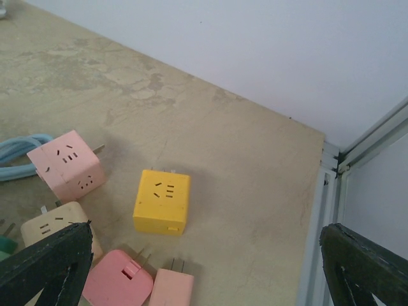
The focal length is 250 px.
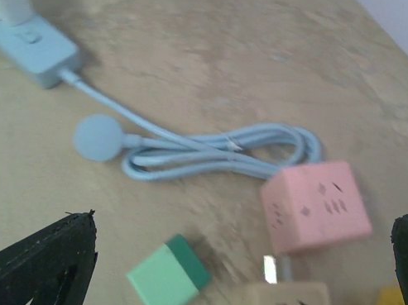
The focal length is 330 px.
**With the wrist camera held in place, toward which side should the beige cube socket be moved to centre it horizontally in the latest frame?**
Left.

